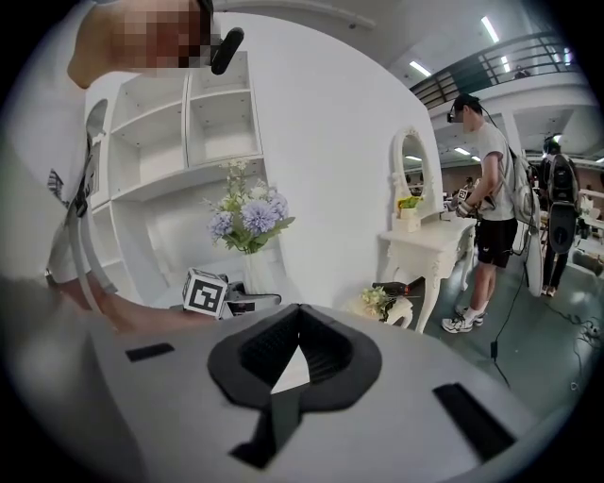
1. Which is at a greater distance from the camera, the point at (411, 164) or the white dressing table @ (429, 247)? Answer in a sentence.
Of the point at (411, 164) and the white dressing table @ (429, 247), the more remote from the camera is the point at (411, 164).
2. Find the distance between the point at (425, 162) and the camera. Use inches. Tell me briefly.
The depth of the point at (425, 162) is 42.3 inches.
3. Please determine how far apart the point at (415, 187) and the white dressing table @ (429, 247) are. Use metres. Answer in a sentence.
Measured point to point, the point at (415, 187) and the white dressing table @ (429, 247) are 0.839 metres apart.
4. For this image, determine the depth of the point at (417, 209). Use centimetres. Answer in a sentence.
From the viewpoint of this photo, the point at (417, 209) is 88.2 centimetres away.
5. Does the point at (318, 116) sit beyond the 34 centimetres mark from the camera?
yes
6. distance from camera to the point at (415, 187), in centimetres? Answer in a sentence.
Looking through the camera, the point at (415, 187) is about 114.0 centimetres away.
